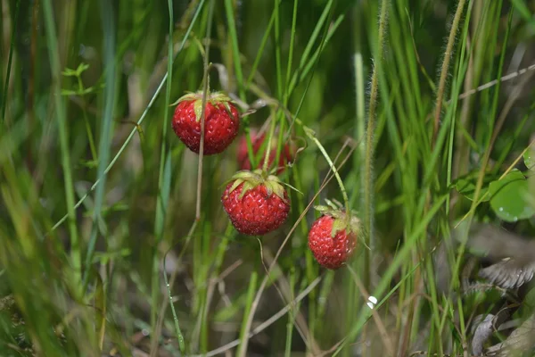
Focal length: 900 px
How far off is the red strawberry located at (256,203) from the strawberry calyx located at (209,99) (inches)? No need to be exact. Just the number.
1
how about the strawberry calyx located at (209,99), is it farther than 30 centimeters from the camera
No.
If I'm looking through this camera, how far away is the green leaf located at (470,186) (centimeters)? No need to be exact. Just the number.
18
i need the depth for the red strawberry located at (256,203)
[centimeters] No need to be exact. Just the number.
18
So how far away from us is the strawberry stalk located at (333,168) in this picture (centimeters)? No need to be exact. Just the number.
18
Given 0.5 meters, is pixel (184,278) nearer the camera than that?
Yes.
